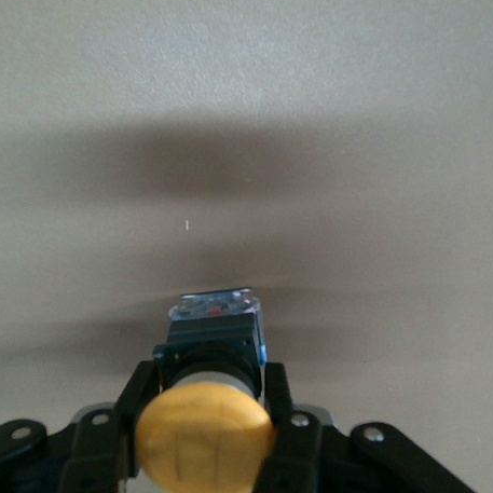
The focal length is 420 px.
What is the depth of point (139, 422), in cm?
11.7
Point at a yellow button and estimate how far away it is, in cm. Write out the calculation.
Location: (204, 440)
Edges: (135, 436), (274, 436)
Span in the image = 274 − 135 = 139 px
Physical span ≈ 3.8 cm
Depth = focal length × physical span ÷ span in the image = 420 × 3.8 ÷ 139 = 11.5 cm
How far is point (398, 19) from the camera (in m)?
0.158
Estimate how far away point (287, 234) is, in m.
0.178
